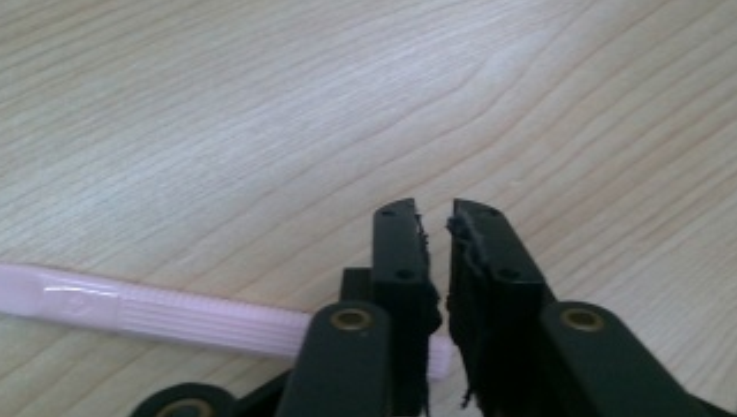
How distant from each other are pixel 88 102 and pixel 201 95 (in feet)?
0.090

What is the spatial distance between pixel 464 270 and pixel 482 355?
0.049 ft

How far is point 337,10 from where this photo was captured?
142 millimetres

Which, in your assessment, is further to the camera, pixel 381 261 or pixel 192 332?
pixel 192 332

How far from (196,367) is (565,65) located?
135mm

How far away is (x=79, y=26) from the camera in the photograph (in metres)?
0.131

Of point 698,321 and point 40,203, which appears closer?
point 40,203

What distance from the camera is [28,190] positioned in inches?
4.92

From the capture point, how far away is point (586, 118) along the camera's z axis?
15.1 centimetres

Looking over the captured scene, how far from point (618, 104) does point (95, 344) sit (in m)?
0.162

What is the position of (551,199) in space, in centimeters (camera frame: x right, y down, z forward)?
(5.4, -0.3, 14.7)

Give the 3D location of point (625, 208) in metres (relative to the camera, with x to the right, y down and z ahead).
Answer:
(0.079, 0.000, 0.150)

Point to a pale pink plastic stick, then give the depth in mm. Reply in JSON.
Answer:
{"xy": [127, 305], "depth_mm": 126}

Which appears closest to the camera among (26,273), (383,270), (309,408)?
(309,408)

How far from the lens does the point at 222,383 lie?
127 mm

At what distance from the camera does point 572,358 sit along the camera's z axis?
0.205 ft

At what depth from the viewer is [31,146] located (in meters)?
0.126

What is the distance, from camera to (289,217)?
0.441 feet
